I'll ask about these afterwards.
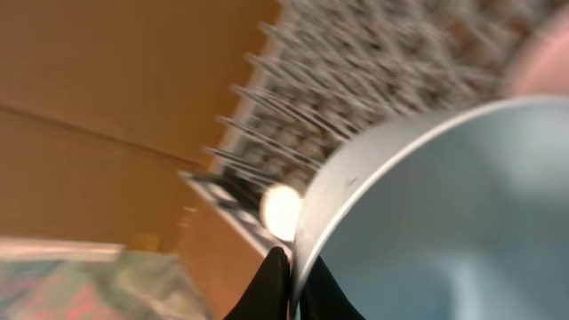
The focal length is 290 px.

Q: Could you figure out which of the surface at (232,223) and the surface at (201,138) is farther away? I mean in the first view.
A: the surface at (201,138)
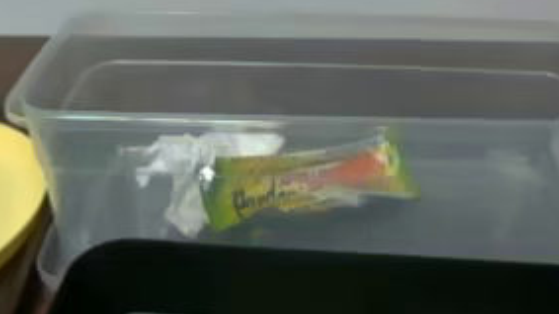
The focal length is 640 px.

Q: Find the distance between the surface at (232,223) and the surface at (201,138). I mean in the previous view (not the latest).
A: ~252 millimeters
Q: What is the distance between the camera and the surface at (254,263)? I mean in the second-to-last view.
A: ~458 millimeters
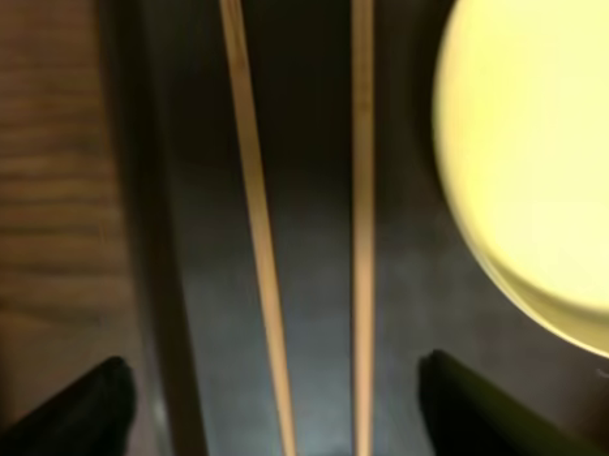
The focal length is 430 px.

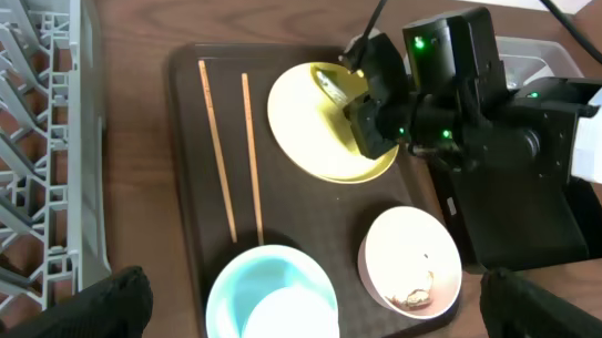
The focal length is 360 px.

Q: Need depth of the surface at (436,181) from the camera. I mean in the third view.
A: ~175 millimeters
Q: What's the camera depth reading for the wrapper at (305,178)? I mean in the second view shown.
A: ~316 millimeters
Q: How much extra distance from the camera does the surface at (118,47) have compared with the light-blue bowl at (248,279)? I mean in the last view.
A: ~117 millimeters
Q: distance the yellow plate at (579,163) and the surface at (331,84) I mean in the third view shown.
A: ~105 millimeters
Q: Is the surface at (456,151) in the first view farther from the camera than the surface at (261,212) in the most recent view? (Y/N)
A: N
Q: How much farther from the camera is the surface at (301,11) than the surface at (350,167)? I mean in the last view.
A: ~109 millimeters
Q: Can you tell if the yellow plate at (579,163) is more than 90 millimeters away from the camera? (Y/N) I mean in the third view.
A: Y
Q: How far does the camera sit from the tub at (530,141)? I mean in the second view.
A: ~308 millimeters
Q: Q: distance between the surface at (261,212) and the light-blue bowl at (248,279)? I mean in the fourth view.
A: ~92 millimeters
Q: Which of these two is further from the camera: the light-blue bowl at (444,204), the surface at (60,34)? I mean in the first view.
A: the surface at (60,34)
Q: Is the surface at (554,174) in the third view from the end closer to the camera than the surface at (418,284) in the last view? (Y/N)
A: Y
